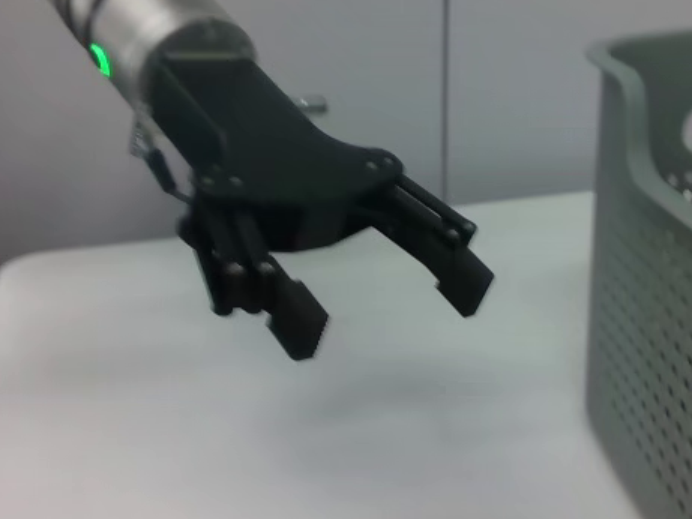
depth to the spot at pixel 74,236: 77.6 cm.
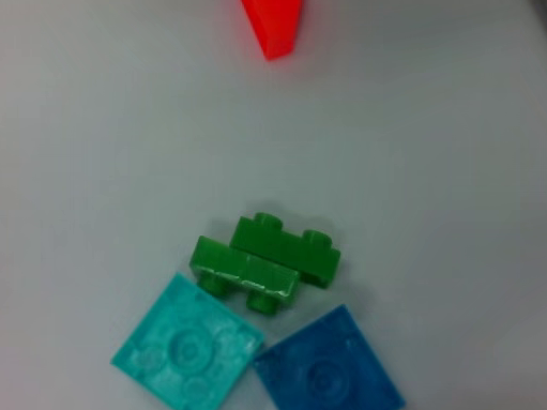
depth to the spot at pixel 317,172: 20.7 cm.
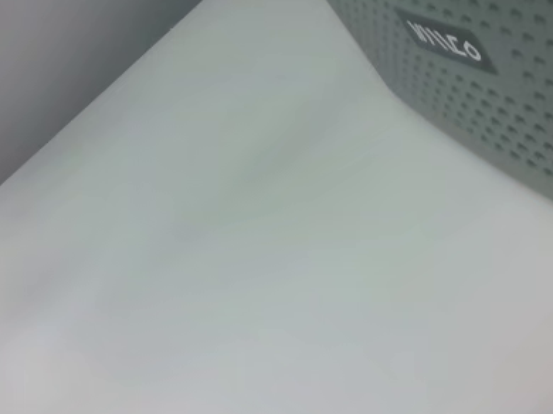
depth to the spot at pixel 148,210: 57.0 cm.
